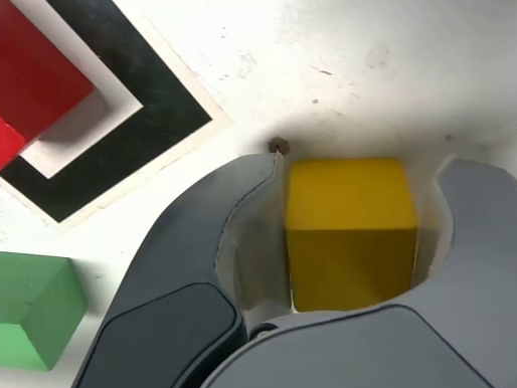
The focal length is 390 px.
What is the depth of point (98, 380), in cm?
6.1
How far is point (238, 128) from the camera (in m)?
0.145
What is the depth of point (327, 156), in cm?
14.9
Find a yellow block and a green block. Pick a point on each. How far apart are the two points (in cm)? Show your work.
Yellow block: at (352, 223), depth ≈ 11.7 cm
Green block: at (23, 306), depth ≈ 17.3 cm
Offset in the image plane ≈ 14.2 cm
Depth offset = 17.3 − 11.7 = 5.6 cm
Distance = √(offset in the image plane² + depth offset²) = √(14.2² + 5.6²) = 15.3 cm
